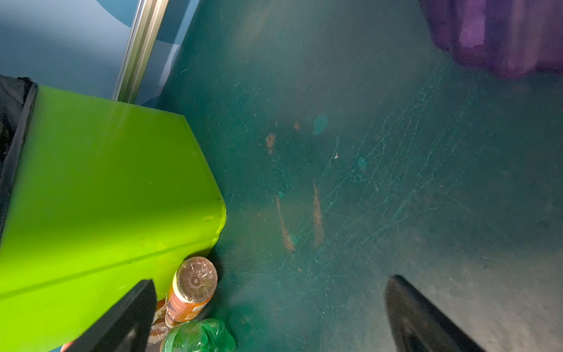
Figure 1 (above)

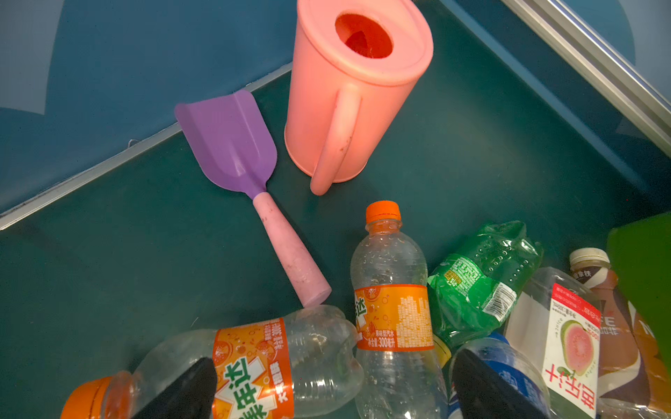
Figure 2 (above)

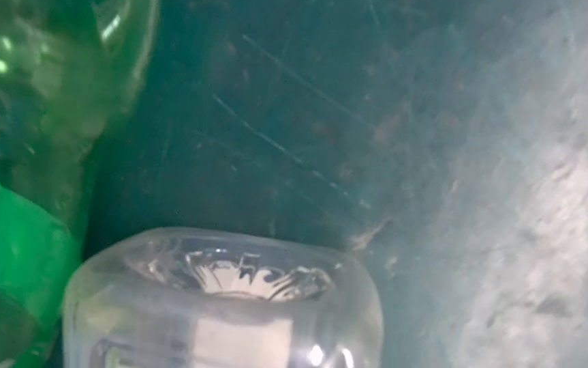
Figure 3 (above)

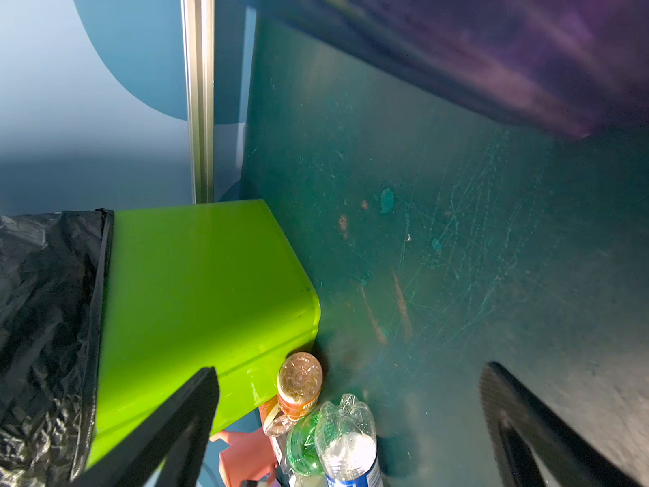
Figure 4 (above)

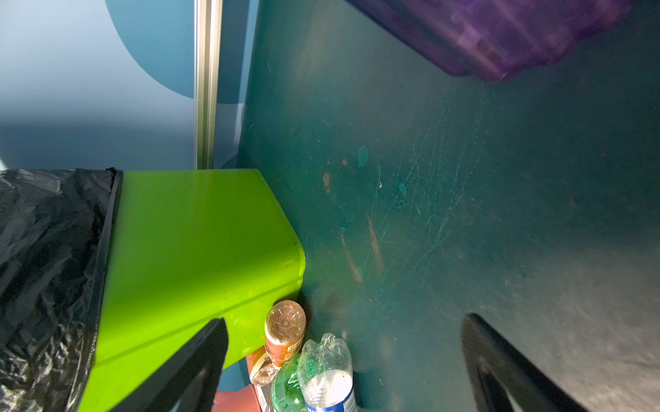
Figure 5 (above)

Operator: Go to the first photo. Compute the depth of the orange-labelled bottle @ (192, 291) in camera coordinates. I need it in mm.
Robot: 313
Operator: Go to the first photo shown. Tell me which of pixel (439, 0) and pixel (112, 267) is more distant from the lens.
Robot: pixel (112, 267)
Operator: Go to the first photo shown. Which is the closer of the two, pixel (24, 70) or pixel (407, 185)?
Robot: pixel (407, 185)
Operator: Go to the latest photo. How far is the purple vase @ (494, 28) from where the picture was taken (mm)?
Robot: 83
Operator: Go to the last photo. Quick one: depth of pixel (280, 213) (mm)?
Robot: 399
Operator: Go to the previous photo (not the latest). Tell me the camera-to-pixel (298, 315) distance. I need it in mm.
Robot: 345
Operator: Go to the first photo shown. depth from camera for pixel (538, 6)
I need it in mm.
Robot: 87
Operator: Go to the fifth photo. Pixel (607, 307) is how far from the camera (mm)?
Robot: 118
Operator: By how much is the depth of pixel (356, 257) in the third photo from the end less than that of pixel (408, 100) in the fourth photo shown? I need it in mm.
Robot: 59
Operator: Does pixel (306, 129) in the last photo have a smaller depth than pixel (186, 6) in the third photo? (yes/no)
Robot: No
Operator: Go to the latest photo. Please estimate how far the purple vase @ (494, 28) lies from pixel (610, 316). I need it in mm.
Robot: 138
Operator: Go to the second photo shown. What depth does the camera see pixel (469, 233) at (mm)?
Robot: 275
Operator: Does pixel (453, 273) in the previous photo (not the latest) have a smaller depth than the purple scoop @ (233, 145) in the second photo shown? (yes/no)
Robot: Yes
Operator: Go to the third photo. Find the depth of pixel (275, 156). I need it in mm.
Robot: 121
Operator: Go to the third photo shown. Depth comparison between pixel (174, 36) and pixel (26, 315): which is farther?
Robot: pixel (174, 36)
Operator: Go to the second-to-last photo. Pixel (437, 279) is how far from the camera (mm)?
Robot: 193
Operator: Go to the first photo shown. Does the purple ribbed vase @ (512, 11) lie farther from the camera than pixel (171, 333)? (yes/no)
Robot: No
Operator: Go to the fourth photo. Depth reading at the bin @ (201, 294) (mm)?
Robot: 316
